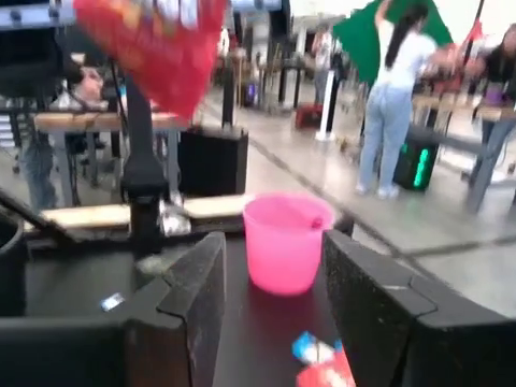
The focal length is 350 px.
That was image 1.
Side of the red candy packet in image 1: left.
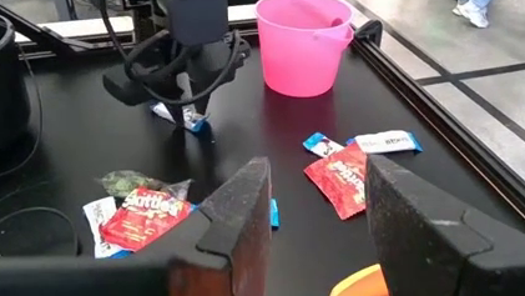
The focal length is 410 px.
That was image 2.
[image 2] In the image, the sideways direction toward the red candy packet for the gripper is left.
